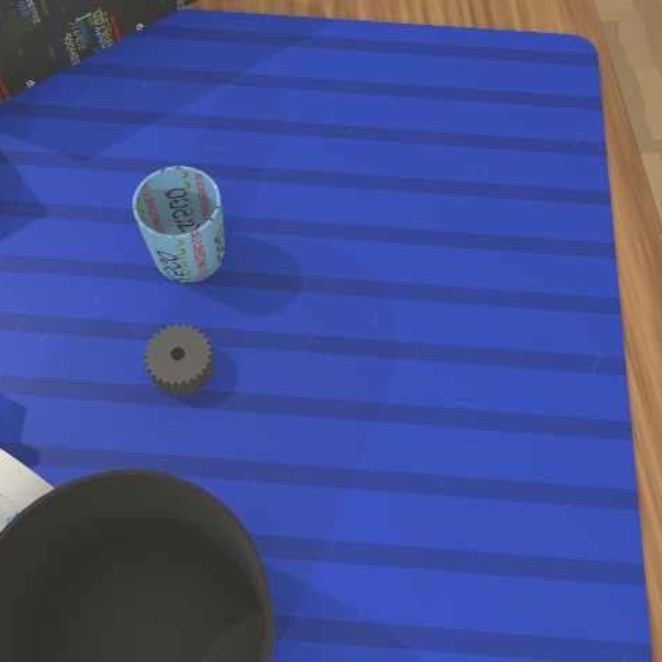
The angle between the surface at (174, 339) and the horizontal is 1°.
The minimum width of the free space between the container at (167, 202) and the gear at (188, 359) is 3.3 centimeters.
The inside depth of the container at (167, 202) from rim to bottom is 4.7 centimeters.
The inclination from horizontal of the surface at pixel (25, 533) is 89°.
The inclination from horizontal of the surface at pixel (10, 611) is 87°.
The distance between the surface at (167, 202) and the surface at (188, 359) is 9.4 centimeters.
